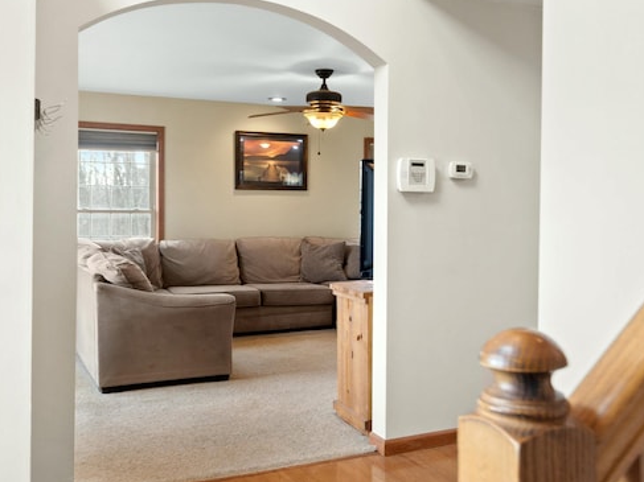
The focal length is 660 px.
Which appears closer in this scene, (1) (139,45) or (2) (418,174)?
(2) (418,174)

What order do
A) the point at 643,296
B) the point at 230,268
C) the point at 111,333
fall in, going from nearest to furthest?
the point at 643,296
the point at 111,333
the point at 230,268

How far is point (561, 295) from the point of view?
2.17 m

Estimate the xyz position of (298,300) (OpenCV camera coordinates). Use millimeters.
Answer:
(-231, 581, 6437)

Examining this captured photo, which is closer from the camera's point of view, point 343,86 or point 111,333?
point 111,333

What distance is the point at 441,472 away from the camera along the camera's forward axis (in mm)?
3000

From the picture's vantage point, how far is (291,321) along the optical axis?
254 inches

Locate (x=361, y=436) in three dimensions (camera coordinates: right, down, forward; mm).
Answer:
(208, 1026, 3450)

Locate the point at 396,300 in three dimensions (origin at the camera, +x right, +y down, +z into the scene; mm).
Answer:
(361, 290, 3205)

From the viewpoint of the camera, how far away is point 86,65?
18.1 feet

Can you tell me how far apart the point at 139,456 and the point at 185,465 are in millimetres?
277

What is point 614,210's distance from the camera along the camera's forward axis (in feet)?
6.53

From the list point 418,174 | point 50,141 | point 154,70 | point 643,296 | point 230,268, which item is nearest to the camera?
point 643,296

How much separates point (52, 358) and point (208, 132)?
4.78 m

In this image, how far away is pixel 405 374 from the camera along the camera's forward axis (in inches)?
128

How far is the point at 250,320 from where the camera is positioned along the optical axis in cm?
626

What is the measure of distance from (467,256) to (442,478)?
1098mm

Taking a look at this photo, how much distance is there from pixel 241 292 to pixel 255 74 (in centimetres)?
200

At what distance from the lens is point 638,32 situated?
1.93m

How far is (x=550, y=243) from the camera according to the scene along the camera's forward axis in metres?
2.22

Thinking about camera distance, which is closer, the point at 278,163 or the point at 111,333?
the point at 111,333

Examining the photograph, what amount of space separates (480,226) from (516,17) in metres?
1.14

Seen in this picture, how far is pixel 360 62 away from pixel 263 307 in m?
2.47
